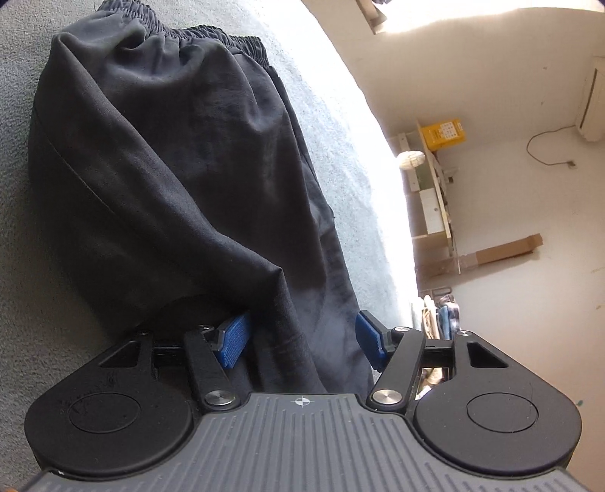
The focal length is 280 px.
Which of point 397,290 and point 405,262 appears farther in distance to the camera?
point 405,262

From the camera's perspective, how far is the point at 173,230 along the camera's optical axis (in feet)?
0.300

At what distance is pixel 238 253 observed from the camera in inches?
4.35

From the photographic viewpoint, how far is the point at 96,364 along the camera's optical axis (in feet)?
0.207

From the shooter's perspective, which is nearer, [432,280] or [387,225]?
[387,225]

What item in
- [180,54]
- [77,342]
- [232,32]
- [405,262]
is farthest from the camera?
[405,262]

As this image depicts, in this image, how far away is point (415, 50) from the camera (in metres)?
1.117

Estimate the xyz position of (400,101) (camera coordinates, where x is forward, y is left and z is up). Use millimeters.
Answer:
(1444, -571, 871)

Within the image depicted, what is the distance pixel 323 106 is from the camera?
0.402m

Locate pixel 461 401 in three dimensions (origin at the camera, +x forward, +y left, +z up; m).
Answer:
(0.053, -0.038, -0.037)

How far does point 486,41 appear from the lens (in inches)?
37.60

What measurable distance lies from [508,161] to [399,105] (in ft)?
3.128

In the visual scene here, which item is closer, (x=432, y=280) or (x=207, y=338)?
(x=207, y=338)

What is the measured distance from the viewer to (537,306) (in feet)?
4.300

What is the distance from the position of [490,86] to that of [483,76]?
11.0 cm

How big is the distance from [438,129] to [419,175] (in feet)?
1.146

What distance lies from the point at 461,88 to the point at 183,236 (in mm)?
1801

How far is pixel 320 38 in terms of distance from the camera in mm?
525

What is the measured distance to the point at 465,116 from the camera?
147.2 centimetres

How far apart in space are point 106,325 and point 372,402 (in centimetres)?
10.1

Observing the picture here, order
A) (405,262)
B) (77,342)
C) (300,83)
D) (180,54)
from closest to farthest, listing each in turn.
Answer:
(77,342)
(180,54)
(300,83)
(405,262)

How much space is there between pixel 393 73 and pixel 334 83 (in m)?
1.071

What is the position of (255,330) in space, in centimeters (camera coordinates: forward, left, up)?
(13.2, 2.4, -4.0)
